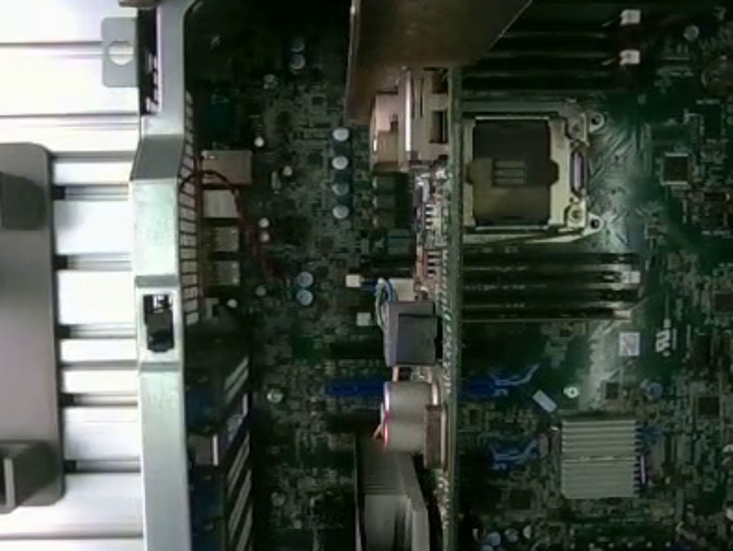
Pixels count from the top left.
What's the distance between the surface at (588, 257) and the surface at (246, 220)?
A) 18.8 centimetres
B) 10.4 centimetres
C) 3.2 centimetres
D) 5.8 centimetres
A)
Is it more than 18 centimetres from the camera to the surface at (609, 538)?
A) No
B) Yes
B)
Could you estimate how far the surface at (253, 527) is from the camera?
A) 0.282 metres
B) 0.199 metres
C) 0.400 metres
C)
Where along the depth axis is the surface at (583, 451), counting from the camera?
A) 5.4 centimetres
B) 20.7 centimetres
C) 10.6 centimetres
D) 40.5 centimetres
D)
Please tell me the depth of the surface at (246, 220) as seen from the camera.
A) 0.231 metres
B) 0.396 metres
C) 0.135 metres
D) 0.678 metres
B)
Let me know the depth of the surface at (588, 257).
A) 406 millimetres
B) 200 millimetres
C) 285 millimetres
A)
